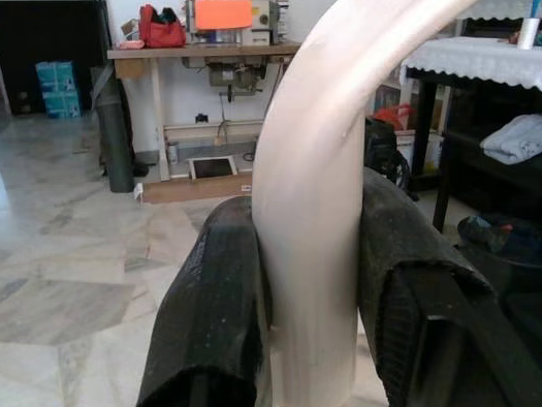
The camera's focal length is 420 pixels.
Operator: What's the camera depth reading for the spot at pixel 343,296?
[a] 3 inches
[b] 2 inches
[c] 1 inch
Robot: a
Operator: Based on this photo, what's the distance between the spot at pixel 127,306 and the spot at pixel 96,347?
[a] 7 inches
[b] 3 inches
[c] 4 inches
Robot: a
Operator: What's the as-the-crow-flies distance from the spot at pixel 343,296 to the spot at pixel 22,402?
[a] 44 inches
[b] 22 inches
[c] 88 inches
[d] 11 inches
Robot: a
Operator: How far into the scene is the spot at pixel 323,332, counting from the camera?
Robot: 3 inches
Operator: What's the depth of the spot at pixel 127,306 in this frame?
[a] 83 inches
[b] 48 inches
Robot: b
